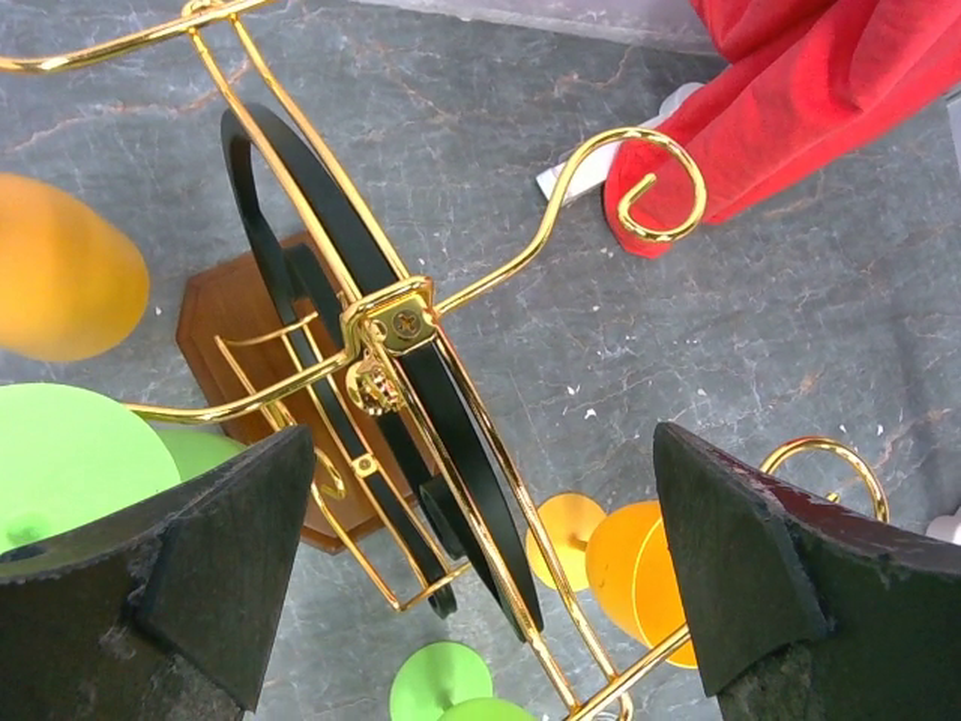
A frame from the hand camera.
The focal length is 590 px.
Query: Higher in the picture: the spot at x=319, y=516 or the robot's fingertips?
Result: The robot's fingertips
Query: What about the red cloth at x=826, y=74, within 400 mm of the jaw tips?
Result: Yep
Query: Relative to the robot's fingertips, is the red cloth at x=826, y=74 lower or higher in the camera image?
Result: Higher
